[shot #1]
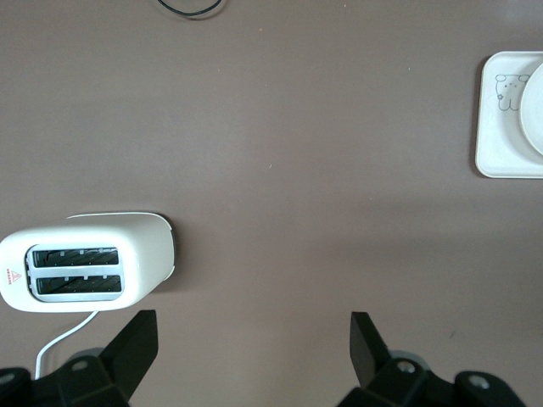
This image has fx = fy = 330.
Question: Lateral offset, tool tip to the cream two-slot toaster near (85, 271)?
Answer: Left 0.28m

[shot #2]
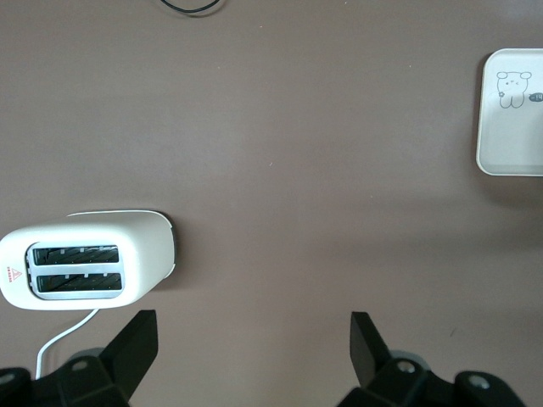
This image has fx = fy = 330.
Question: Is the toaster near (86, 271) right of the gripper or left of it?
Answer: Left

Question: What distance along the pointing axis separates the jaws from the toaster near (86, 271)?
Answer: 0.33m

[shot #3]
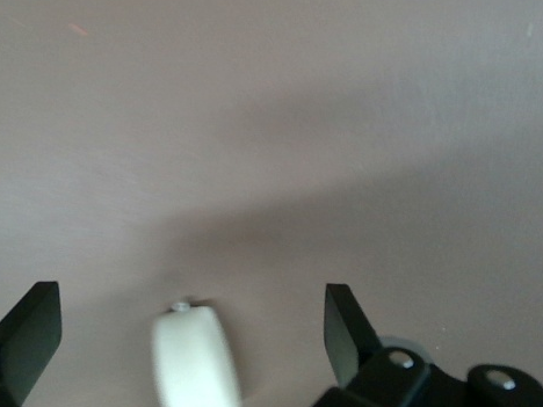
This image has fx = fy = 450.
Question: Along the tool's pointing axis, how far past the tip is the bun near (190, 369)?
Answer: 0.06m

